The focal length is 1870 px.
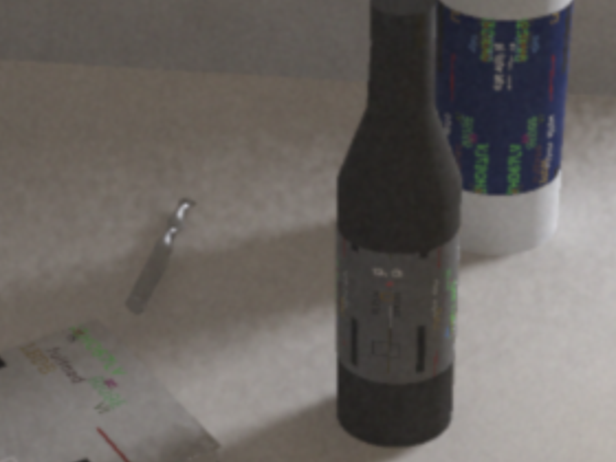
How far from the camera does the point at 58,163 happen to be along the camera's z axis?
120.2 centimetres

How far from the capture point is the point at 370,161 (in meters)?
0.87

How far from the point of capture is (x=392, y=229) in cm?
87.9

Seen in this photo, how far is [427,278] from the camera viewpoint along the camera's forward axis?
0.90 m

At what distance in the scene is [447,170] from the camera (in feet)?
2.89

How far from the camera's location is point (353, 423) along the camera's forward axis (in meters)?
0.95

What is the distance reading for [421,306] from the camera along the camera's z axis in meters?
0.90

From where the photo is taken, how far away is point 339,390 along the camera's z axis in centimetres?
95.1
